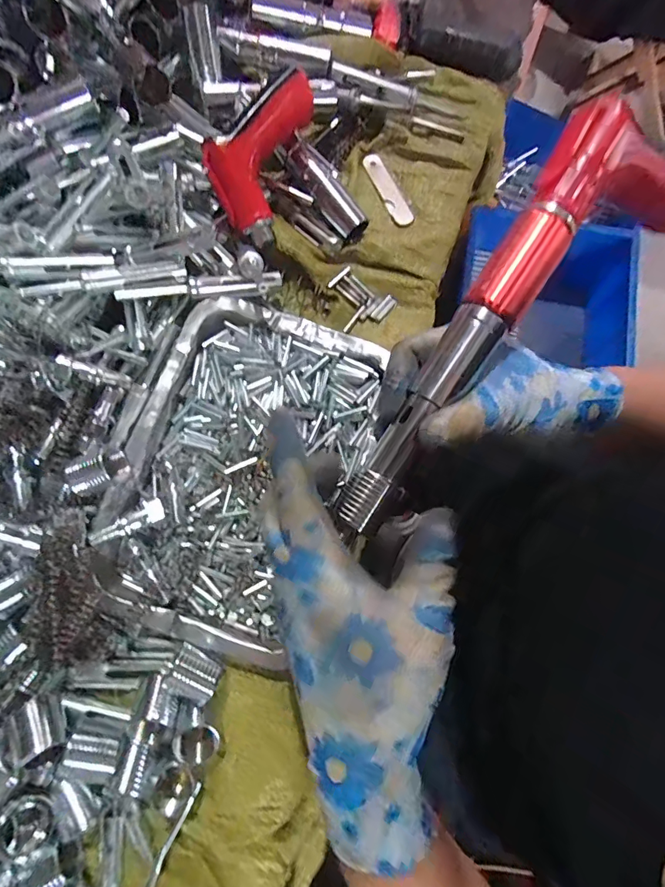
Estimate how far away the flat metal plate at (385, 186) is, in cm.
42.2
